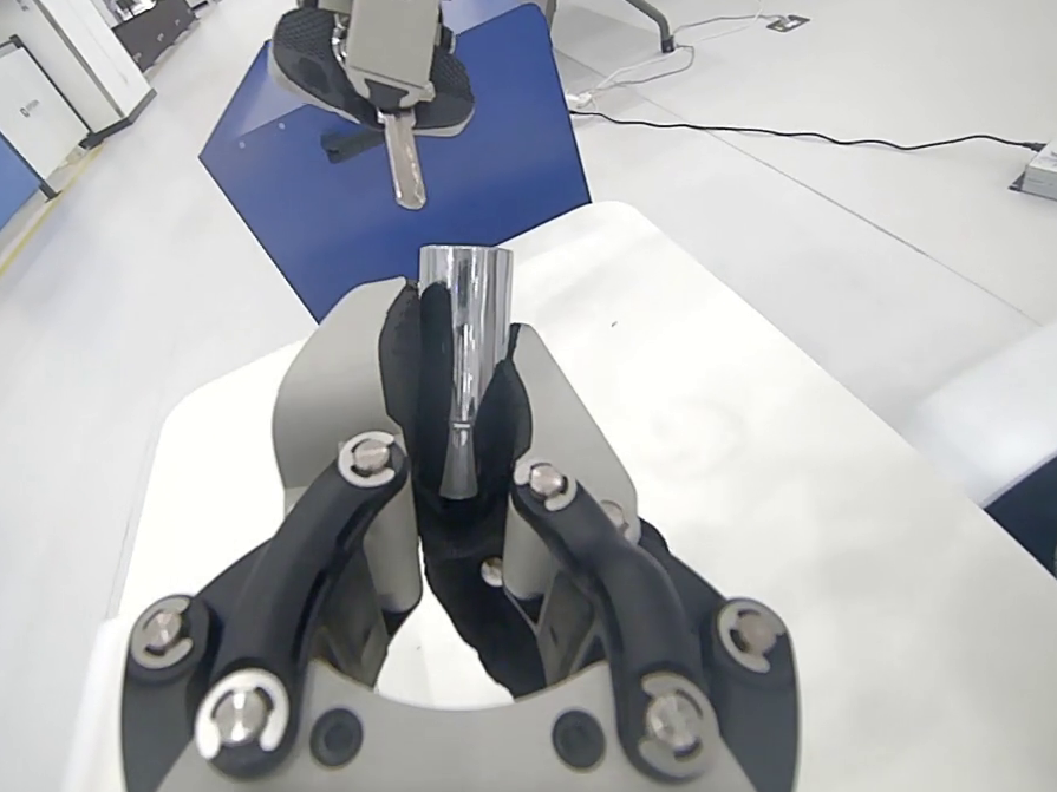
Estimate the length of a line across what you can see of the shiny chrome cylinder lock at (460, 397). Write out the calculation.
Real size ~ 5.2 cm
Opposite edges: (456, 500), (466, 246)
Size in pixels = sqrt((466 - 456)**2 + (500 - 246)**2) = 254 px
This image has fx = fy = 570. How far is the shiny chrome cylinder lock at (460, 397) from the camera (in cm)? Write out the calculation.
Depth = focal length * real size / size in pixels = 570 * 5.2 / 254 = 11.7 cm
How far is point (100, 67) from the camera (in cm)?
509.5
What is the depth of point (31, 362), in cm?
245.1
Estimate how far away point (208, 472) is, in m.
0.567
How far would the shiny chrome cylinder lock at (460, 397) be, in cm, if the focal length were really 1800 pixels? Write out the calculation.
Depth = focal length * real size / size in pixels = 1800 * 5.2 / 254 = 36.9 cm
